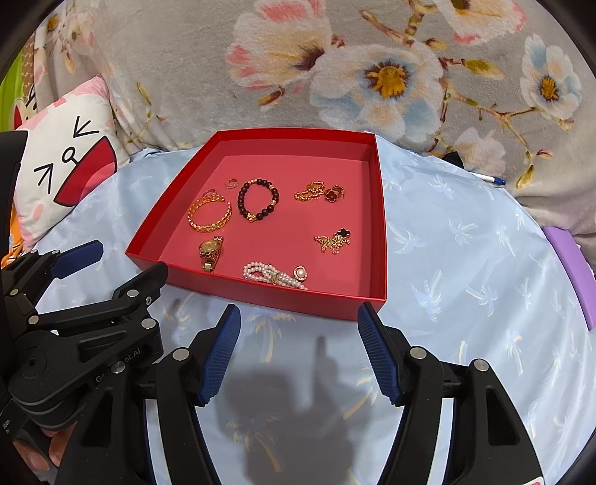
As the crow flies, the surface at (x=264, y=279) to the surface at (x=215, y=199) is 14 cm.
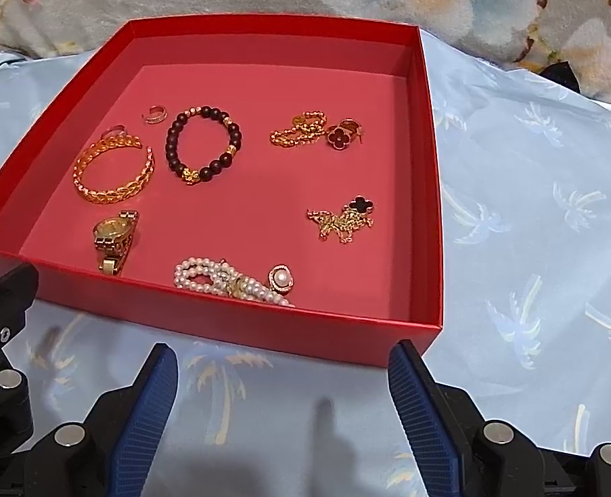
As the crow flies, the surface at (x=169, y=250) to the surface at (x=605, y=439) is 26 cm.
